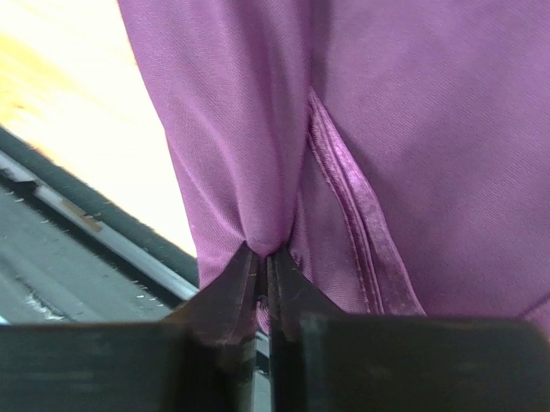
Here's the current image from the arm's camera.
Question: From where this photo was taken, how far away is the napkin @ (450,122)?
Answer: 11.5 cm

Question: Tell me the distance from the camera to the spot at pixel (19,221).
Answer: 22.7 cm

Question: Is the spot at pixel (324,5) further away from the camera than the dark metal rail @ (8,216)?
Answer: no

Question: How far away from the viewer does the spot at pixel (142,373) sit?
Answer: 3.7 cm

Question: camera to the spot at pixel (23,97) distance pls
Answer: 18.3 cm

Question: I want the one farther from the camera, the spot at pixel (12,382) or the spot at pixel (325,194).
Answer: the spot at pixel (325,194)

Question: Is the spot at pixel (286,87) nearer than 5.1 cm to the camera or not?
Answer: no

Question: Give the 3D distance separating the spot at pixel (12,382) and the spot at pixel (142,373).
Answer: 1.0 cm

